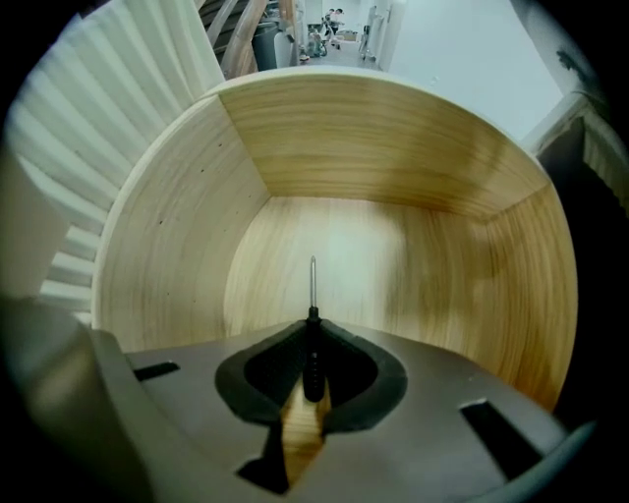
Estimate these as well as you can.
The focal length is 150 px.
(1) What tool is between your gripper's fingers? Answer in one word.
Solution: Screwdriver
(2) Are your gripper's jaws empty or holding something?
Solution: Holding something
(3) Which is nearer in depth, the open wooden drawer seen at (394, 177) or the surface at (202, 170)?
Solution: The surface at (202, 170)
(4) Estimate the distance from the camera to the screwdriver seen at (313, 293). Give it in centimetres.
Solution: Approx. 11.6 cm
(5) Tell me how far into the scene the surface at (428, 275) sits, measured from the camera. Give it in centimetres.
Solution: Approx. 11.4 cm
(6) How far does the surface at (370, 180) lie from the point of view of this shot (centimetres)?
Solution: Approx. 10.9 cm
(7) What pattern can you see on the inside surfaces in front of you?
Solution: They have a streaky wood grain pattern.
